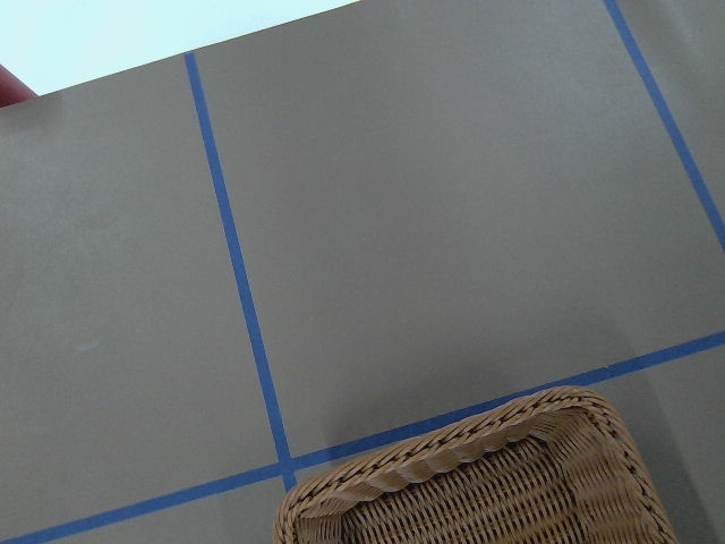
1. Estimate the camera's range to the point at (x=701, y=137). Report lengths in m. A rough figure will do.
0.47 m
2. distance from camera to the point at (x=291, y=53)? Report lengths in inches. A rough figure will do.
20 in
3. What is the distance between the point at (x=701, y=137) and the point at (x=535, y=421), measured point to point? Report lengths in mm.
301 mm
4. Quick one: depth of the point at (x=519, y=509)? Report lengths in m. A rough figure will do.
0.40 m
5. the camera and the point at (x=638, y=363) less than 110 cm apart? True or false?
True
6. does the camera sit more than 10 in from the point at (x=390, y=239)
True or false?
True
